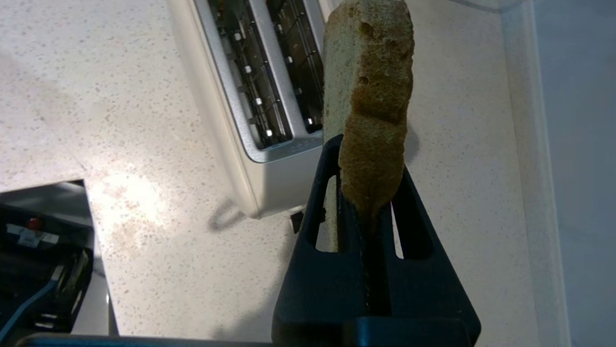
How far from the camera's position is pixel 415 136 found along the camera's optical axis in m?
0.508

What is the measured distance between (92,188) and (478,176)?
516 mm

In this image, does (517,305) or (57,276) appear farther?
(57,276)

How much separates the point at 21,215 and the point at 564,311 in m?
1.161

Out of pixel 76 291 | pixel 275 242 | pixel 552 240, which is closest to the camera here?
pixel 275 242

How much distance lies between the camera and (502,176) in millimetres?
552

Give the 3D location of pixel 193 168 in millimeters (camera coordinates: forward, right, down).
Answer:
(425, -133, -6)

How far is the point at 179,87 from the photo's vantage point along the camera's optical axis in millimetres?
416

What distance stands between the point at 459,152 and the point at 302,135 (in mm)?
333

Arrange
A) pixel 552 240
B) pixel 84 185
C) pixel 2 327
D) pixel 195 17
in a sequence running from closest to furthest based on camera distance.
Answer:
pixel 195 17
pixel 84 185
pixel 552 240
pixel 2 327

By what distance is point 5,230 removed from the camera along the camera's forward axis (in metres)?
0.910

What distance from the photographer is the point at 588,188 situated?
1.567 ft

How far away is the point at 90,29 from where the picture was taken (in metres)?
0.387

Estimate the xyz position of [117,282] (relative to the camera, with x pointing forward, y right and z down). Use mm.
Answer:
(411, -212, 121)

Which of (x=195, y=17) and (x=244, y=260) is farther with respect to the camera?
(x=244, y=260)

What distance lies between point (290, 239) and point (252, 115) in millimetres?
225

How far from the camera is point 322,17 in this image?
0.286m

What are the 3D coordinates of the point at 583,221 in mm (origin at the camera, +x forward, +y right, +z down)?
(492, 394, 69)

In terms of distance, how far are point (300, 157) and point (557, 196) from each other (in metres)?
0.447

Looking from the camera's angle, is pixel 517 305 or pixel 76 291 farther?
pixel 76 291

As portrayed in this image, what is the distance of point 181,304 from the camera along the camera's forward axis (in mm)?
431

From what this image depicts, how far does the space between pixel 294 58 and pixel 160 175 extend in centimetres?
22.4

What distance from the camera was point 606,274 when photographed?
1.561 feet
